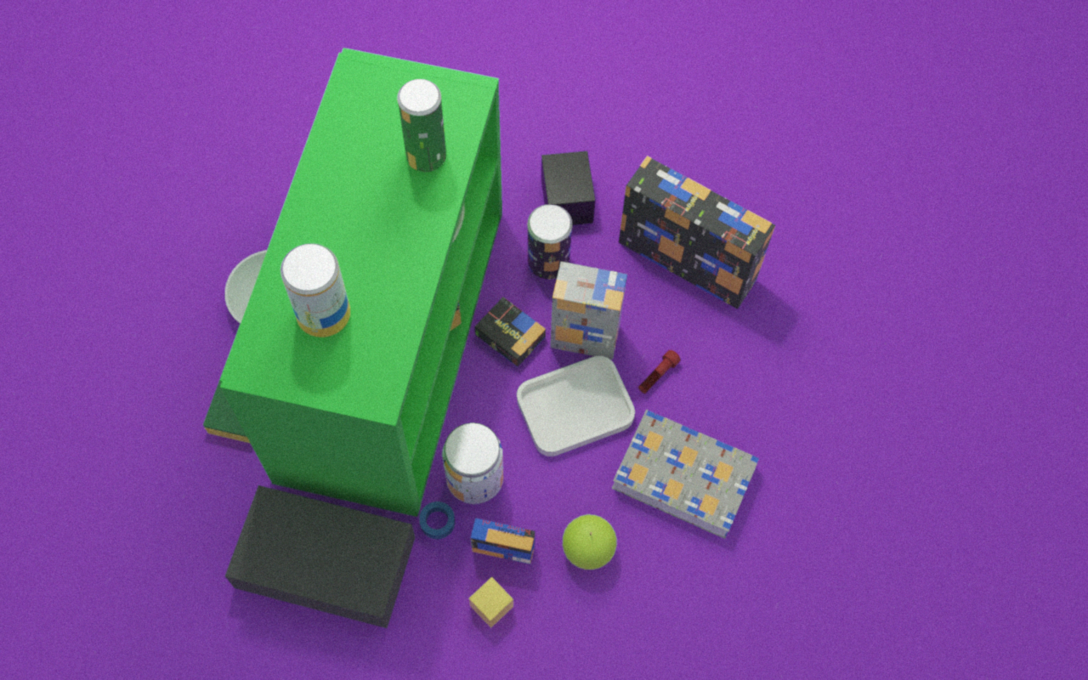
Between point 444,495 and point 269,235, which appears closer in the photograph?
point 444,495

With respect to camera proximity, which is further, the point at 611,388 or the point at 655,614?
the point at 611,388

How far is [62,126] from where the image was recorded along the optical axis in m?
2.138

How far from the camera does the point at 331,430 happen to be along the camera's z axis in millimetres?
1612

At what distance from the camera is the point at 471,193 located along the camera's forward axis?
6.162 feet

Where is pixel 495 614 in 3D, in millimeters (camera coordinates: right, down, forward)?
(-65, 370, 1766)

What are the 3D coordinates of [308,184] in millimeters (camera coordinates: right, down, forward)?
(-302, -199, 1683)

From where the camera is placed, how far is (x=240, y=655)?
70.09 inches

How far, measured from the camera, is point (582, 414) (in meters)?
1.933

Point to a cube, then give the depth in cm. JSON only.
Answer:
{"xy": [491, 602], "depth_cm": 177.3}

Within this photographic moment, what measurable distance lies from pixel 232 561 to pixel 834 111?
3.926ft

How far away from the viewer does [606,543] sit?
5.869ft

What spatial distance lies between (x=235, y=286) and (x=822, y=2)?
43.70 inches

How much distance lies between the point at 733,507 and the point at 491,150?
2.016 feet

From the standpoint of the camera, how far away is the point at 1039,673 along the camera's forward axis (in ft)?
5.857

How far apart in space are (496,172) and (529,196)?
16.3 cm

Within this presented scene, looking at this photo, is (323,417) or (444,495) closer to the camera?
(323,417)

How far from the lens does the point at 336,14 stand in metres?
2.243
